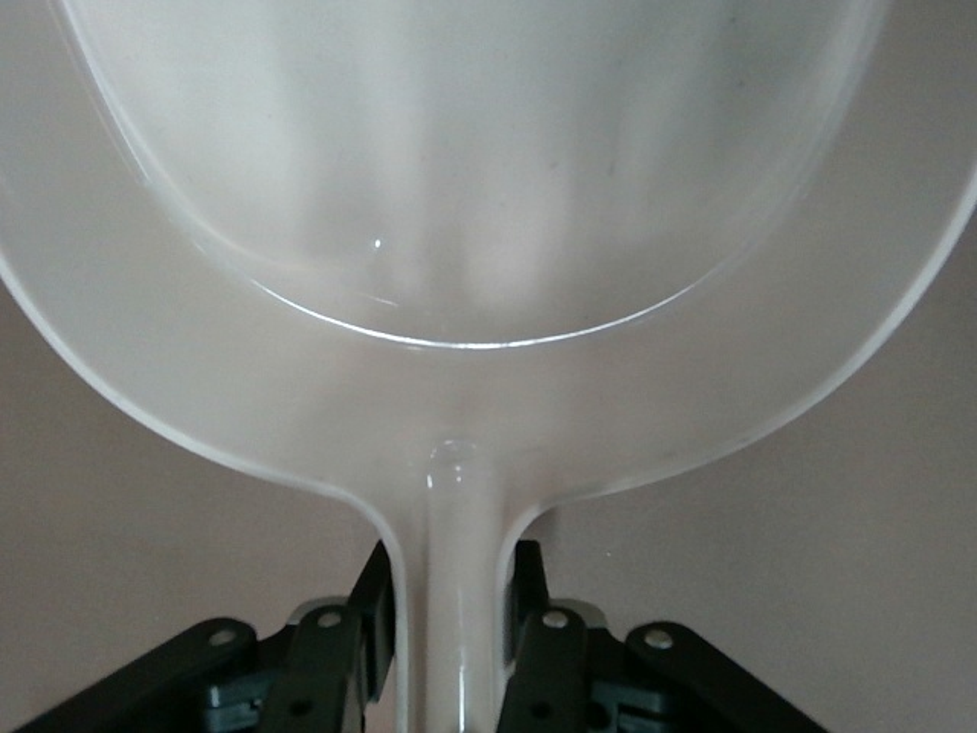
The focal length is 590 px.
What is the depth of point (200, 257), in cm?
17.1
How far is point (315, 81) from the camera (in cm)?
15.8
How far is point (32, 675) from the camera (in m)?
0.261
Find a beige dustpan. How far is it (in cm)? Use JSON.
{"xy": [460, 229], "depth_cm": 17.1}
